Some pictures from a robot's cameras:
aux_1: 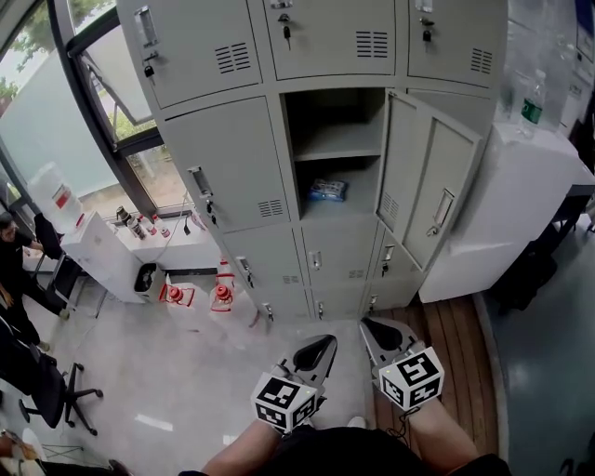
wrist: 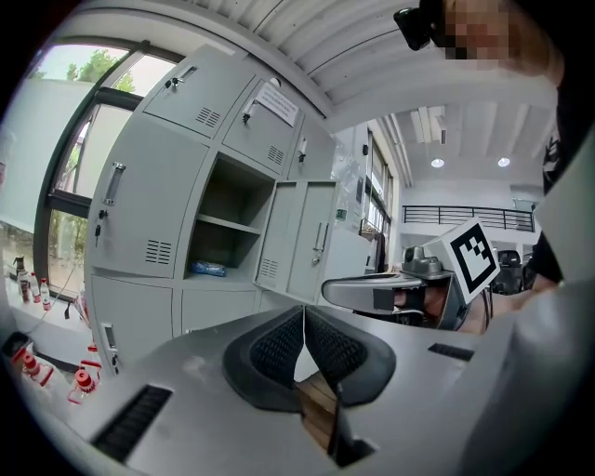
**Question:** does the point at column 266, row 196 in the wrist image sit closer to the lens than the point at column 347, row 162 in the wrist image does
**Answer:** yes

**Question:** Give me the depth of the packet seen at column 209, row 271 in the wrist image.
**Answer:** 0.461 m

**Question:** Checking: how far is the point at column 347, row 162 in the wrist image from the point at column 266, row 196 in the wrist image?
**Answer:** 0.793 m

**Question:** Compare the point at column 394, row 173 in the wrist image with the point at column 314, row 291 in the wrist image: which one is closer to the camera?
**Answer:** the point at column 314, row 291 in the wrist image

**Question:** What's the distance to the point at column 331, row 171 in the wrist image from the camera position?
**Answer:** 0.793 m

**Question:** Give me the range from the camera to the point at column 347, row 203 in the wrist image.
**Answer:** 0.984 m

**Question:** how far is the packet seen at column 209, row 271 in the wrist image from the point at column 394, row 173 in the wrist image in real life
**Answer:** 6.752 m

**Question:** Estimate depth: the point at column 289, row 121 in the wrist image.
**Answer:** 0.548 m

